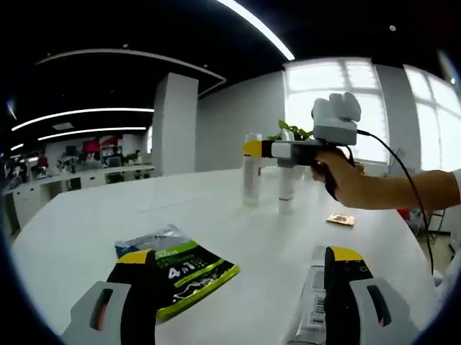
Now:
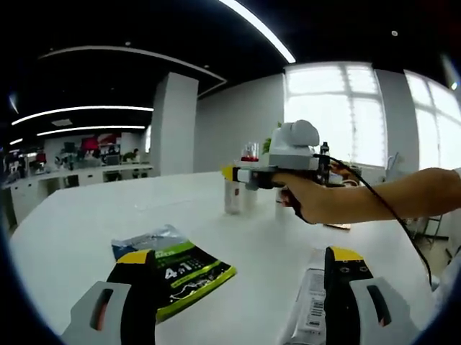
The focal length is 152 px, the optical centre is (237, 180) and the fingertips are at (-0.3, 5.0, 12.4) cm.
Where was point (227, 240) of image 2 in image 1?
[230, 238]
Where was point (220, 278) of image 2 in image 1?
[224, 277]
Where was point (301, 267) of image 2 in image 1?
[306, 264]
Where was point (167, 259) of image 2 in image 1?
[170, 259]
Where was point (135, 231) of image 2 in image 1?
[138, 232]
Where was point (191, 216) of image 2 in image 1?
[195, 216]
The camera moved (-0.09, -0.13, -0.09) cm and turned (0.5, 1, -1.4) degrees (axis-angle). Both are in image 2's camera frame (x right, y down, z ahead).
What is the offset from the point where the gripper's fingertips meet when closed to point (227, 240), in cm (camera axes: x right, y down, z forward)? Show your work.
Match in image 1: (230, 238)
Lens distortion: small
With the camera's turn undone = (230, 238) rotated by (-0.5, -1, 1.4) degrees = (226, 239)
Parallax in x = 226 − 227 = -1 px, too small to triangulate
Depth by eye ≈ 22.4 cm
Right of the camera ≈ -1.6 cm
Down from the camera ≈ 9.3 cm
From the fingertips = (right, down, depth) − fingertips = (-1.6, 9.3, 22.4) − (-0.3, 5.0, 12.4) = (-1.3, 4.3, 10.0) cm
If I closed now, would that point be between the fingertips? no
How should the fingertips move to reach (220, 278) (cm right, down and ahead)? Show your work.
Match in image 1: (224, 277)
Lens distortion: too large to triangulate
Depth by eye ≈ 13.7 cm
Right of the camera ≈ -1.7 cm
Down from the camera ≈ 10.4 cm
From the fingertips = (right, down, depth) − fingertips = (-1.7, 10.4, 13.7) − (-0.3, 5.0, 12.4) = (-1.4, 5.4, 1.3) cm
If I closed now, would that point be between the fingertips? no
